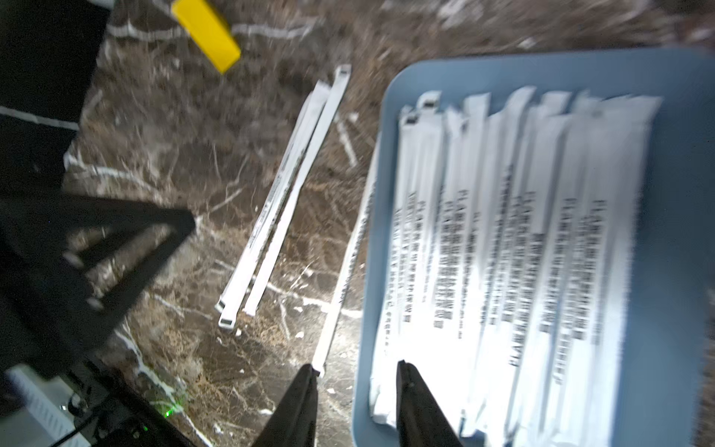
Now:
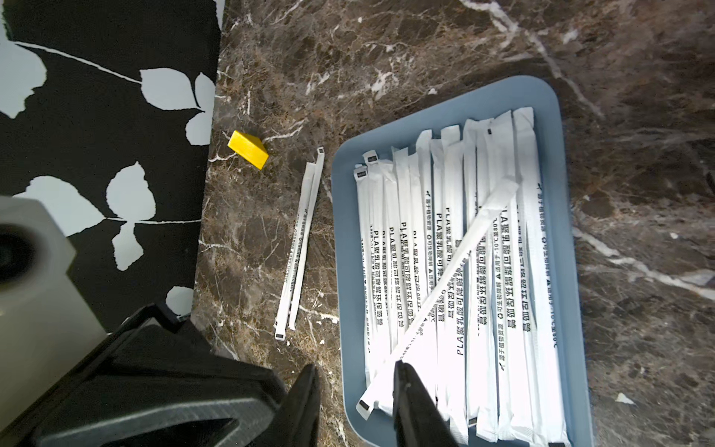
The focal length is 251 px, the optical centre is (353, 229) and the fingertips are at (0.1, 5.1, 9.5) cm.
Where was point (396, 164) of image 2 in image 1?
[469, 121]
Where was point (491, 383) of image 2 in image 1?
[538, 396]
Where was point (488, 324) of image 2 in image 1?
[549, 332]
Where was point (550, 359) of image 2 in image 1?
[612, 375]
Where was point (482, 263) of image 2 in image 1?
[557, 265]
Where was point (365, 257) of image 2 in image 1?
[399, 233]
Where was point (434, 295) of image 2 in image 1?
[489, 294]
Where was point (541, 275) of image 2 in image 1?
[620, 286]
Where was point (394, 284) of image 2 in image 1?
[436, 274]
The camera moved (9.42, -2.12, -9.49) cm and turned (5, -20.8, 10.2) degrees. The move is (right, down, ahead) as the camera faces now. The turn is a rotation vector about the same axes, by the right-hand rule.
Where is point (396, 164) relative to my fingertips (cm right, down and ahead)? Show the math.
Same point in image 1: (469, 121)
Lens distortion: small
Corrected for the turn = (469, 121) rotated by (-5, 20.8, -10.2) degrees = (572, 90)
Parallax in x = 572 - 396 = 176 px
Pixels from centre = 572 - 353 = 219 px
Depth = (focal length * move right - pixels from centre * move ahead) / parallax = (251 * 9.42 - 219 * (-9.49)) / 176 = (2364.42 - (-2078.31)) / 176 = 4442.73 / 176 = 25.2 cm
Right of the camera: about 4.3 cm
Down from the camera: about -6.1 cm
Offset = (right, down, depth) - fingertips = (4.3, -6.1, 25.2) - (0.1, 5.1, 9.5) = (4.2, -11.2, 15.7) cm
Between the fingers? no
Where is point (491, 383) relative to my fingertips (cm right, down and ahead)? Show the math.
Same point in image 1: (538, 396)
Lens distortion: small
Corrected for the turn = (538, 396) rotated by (-5, 20.8, -10.2) degrees = (832, 466)
Parallax in x = 832 - 491 = 341 px
Pixels from centre = 832 - 353 = 479 px
Depth = (focal length * move right - pixels from centre * move ahead) / parallax = (251 * 9.42 - 479 * (-9.49)) / 341 = (2364.42 - (-4545.71)) / 341 = 6910.13 / 341 = 20.3 cm
Right of the camera: about 11.1 cm
Down from the camera: about 11.7 cm
Offset = (right, down, depth) - fingertips = (11.1, 11.7, 20.3) - (0.1, 5.1, 9.5) = (11.0, 6.6, 10.8) cm
Between the fingers? no
